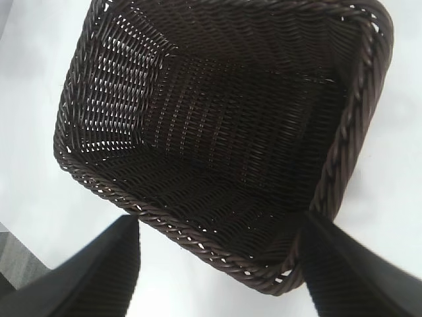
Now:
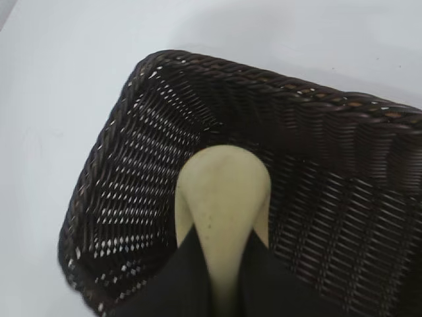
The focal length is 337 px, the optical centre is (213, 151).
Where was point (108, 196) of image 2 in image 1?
[87, 109]
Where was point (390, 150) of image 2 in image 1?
[269, 29]
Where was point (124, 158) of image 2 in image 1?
[95, 79]
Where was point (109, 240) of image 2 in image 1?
[93, 142]
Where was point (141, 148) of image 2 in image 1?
[108, 70]
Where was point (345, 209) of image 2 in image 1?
[269, 96]
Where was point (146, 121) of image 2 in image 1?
[108, 47]
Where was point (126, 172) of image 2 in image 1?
[99, 90]
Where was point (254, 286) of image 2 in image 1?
on the gripper
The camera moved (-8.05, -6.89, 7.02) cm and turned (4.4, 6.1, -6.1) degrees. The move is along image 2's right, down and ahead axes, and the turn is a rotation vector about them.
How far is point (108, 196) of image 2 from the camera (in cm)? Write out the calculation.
In image 1: (87, 109)
Lens distortion: small
Corrected for the turn = (87, 109) rotated by (-4.4, -6.1, 6.1) degrees = (50, 118)
Disparity in y = 118 - 196 = -78 px
Pixels from centre = 118 - 151 = -33 px
Depth = (focal length * move down - pixels from centre * move ahead) / disparity = (337 * (-6.89) - (-33) * 7.02) / (-78) = (-2321.93 - (-231.66)) / (-78) = -2090.27 / (-78) = 26.8 cm
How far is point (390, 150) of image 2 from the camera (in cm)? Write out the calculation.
In image 1: (269, 29)
Lens distortion: small
Corrected for the turn = (269, 29) rotated by (-4.4, -6.1, 6.1) degrees = (243, 63)
Disparity in x = 243 - 390 = -147 px
Pixels from centre = 243 - 213 = 30 px
Depth = (focal length * move right - pixels from centre * move ahead) / disparity = (337 * (-8.05) - 30 * 7.02) / (-147) = (-2712.85 - 210.6) / (-147) = -2923.45 / (-147) = 19.9 cm
